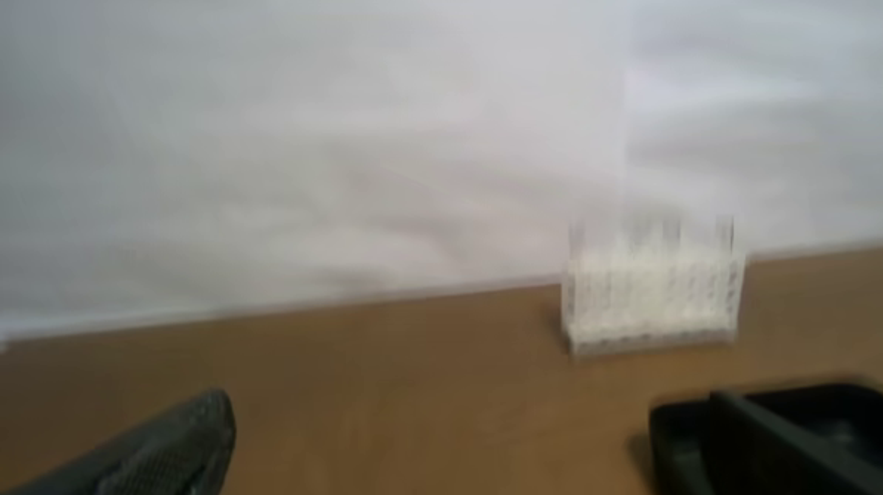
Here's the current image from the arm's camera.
shift to point the fingers at the tray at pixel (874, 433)	right 30 cm; down 21 cm
remaining end effector advance to the rack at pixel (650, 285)	34 cm
the rack horizontal offset from tool tip	right 17 cm
